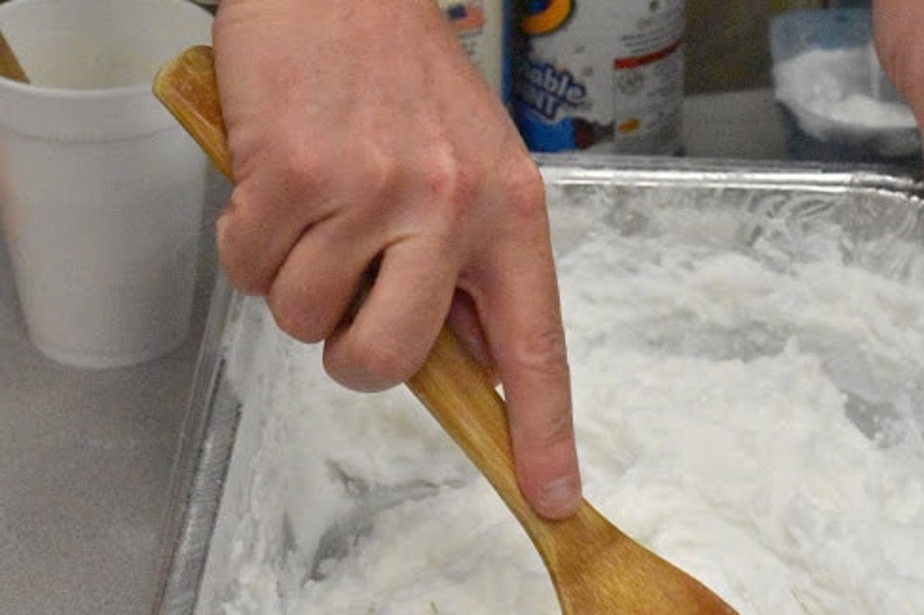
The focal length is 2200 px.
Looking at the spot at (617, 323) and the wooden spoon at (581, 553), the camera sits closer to the wooden spoon at (581, 553).
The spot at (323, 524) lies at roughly 31.0 in from the camera.
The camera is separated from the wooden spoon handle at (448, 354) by 26.8 in.
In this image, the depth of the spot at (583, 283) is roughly 33.6 in.
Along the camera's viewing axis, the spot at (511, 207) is 25.5 in out.
